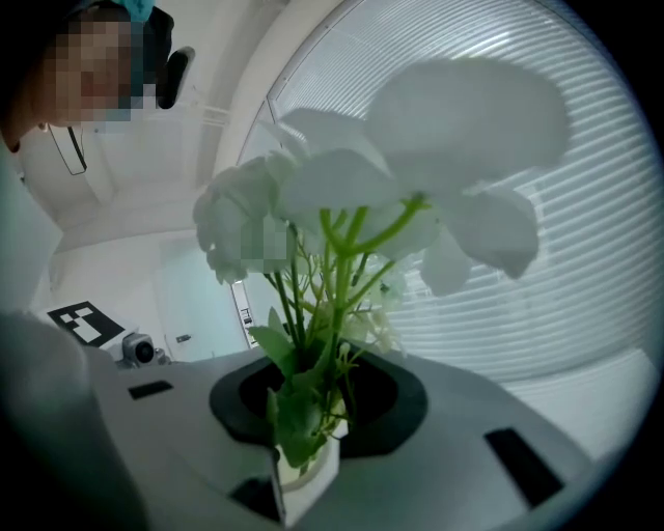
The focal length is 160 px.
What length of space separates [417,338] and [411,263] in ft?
0.674

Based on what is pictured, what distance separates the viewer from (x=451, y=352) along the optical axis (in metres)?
0.302

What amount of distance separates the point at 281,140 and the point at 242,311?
2.322 meters

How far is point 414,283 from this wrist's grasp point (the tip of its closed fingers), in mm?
336

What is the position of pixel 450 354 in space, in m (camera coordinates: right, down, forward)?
(0.303, 0.230, 0.304)

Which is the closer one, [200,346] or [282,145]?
[282,145]

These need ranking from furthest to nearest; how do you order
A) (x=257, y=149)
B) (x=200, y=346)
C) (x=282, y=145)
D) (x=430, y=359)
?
(x=200, y=346) > (x=257, y=149) > (x=282, y=145) > (x=430, y=359)

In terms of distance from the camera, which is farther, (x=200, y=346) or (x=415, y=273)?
(x=200, y=346)

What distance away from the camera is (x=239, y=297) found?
2182mm

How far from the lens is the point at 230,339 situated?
197.5 cm

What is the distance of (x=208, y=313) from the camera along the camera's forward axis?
74.30 inches

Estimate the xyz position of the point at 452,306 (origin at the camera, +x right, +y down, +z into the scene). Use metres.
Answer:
(0.281, 0.100, 0.300)

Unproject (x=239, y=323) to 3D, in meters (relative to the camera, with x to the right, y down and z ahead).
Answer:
(-1.391, 0.917, 2.113)

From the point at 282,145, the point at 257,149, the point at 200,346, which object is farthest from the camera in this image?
the point at 200,346

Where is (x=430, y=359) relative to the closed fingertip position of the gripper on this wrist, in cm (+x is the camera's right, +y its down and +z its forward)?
(27.5, 20.6, 23.4)

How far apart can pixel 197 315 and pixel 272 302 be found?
1.793 meters

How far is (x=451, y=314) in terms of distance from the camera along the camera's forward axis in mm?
303

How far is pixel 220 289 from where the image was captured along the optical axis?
81.71 inches

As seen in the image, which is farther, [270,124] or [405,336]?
[270,124]

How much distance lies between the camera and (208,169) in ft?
6.751

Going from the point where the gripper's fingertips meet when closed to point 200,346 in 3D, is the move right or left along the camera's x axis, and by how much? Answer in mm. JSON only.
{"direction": "left", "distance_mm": 1832}

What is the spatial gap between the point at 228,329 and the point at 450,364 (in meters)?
2.599

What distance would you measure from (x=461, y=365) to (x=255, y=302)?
4.487ft

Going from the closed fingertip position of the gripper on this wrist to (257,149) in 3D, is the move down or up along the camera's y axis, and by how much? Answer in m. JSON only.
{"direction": "up", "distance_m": 0.783}

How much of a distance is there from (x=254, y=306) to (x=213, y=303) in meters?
1.275

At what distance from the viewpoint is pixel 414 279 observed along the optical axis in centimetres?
36.1

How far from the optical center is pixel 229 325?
2027mm
